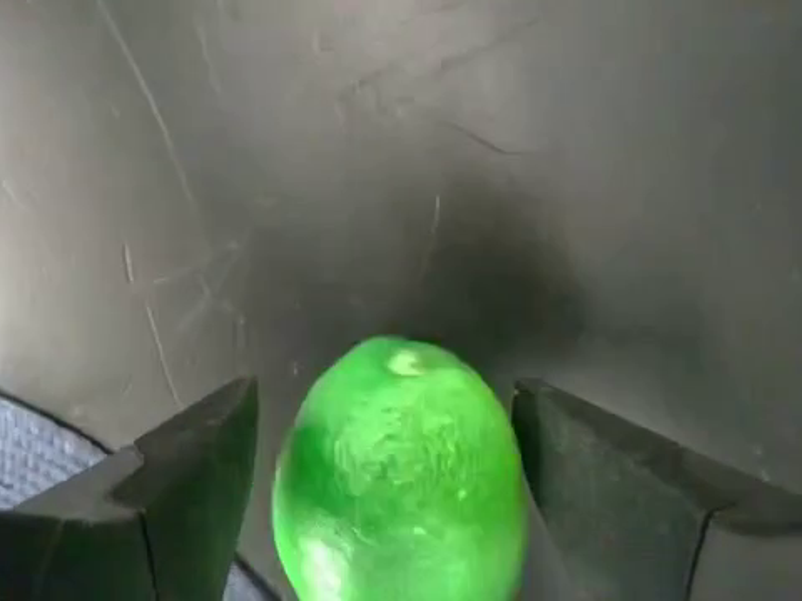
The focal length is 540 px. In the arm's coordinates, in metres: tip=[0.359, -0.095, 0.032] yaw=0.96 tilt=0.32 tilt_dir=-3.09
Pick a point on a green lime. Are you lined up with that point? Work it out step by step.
Green lime: at (403, 468)
Where the gripper would land: (388, 399)
Gap right in the picture ≈ 0.005 m
Gap up in the picture ≈ -0.007 m
Picture right, in the arm's axes = (cos(yaw), sin(yaw)) = (cos(0.96), sin(0.96)) = (0.574, 0.819)
Picture up, in the arm's axes = (-sin(yaw), cos(yaw)) = (-0.819, 0.574)
Move = gap right × picture right + gap up × picture up = 0.005 × (0.574, 0.819) + (-0.007) × (-0.819, 0.574) = (0.009, 0.000) m
New position = tip + move = (0.359, -0.095) + (0.009, 0.000) = (0.368, -0.095) m
Distance to move = √(0.009² + 0.000²) = 0.009 m
Lined up (within 0.02 m)? 0.009 < 0.02, so yes
